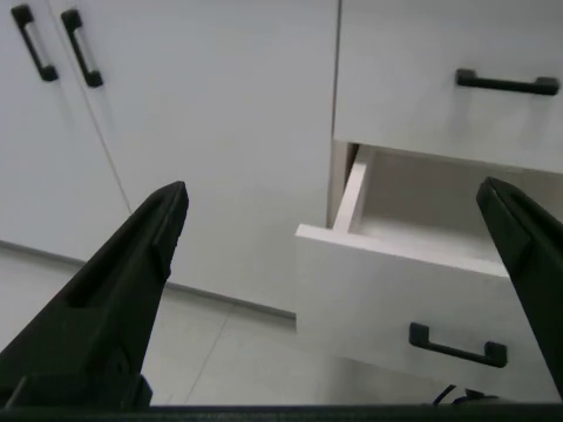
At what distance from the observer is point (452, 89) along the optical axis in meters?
0.41

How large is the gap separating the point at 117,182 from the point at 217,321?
372 mm

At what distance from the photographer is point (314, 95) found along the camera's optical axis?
1.541 feet

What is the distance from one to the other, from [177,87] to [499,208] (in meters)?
0.49

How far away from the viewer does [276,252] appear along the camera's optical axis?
26.26 inches

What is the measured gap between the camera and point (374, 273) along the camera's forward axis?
368mm

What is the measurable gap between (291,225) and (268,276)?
145 mm

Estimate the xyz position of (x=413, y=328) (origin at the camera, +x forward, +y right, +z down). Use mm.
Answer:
(395, 140, 125)

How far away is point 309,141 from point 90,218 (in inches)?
19.84

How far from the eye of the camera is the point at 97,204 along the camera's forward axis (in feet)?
2.45

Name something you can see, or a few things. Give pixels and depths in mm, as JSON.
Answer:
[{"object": "drawer", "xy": [439, 236], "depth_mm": 590}]

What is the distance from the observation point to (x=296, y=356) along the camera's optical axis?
793mm

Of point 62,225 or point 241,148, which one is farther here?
point 62,225

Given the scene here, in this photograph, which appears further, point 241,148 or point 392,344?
point 241,148

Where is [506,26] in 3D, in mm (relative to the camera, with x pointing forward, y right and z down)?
(362, 222, -183)

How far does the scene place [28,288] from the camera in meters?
0.97

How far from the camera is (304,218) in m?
0.60

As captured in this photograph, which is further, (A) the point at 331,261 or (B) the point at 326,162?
(B) the point at 326,162
